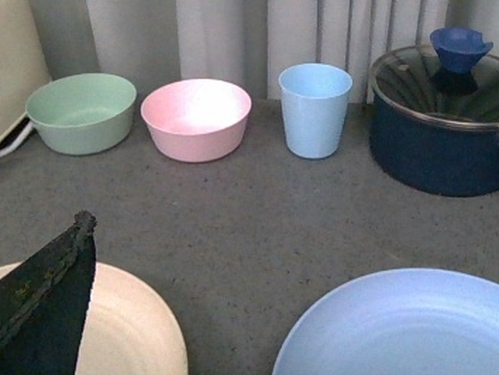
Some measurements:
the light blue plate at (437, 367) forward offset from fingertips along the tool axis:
0.167 m
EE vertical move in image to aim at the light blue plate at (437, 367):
down
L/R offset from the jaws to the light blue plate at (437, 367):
0.101 m right
